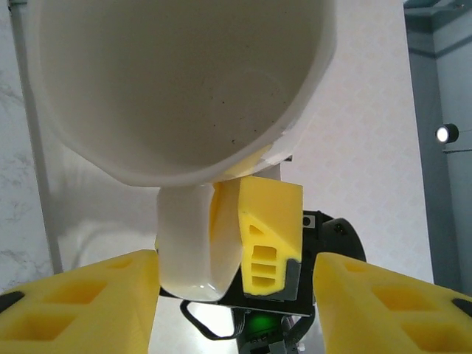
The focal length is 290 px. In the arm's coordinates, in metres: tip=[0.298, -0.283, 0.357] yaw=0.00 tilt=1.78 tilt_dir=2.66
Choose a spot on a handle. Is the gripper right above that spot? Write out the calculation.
Handle: at (193, 236)
Where the gripper would land: (224, 268)
Gap right in the image ~ -0.006 m
Gap up in the image ~ -0.017 m, after correcting for the viewing angle (in raw pixels, the point is above the landing spot)
Image right, in the arm's axes = (cos(yaw), sin(yaw)) = (cos(0.00), sin(0.00)) = (1.000, 0.000)
Image up, in the arm's axes = (-sin(yaw), cos(yaw)) = (0.000, 1.000)
Move = gap right * image right + gap up * image up = -0.006 * (1.000, 0.000) + (-0.017) * (0.000, 1.000) = (-0.006, -0.017) m
Target = tip + move = (0.298, -0.283) + (-0.006, -0.017) = (0.292, -0.300) m
Length of the move = sqrt((-0.006)**2 + (-0.017)**2) = 0.018 m
Lined up (within 0.02 m)? 0.018 < 0.02, so yes
